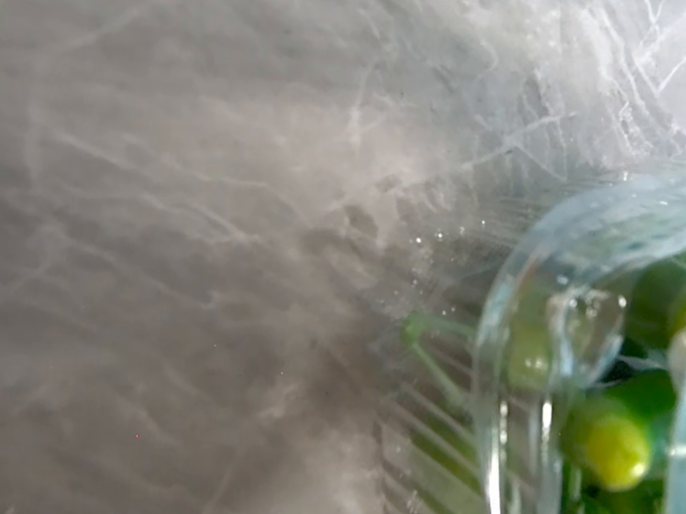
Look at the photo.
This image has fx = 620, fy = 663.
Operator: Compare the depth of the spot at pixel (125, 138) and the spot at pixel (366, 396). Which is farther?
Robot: The spot at pixel (366, 396) sits farther back.
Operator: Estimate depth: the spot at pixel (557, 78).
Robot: 135 millimeters from the camera.
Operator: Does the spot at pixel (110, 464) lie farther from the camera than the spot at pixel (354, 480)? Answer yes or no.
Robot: no
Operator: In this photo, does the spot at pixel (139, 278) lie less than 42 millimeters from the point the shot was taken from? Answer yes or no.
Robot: no
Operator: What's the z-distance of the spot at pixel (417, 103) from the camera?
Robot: It's about 118 millimeters away.
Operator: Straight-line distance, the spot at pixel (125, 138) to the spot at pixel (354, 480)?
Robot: Best guess: 74 millimeters.
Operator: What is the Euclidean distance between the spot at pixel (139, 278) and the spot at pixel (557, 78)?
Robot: It's about 93 millimeters.
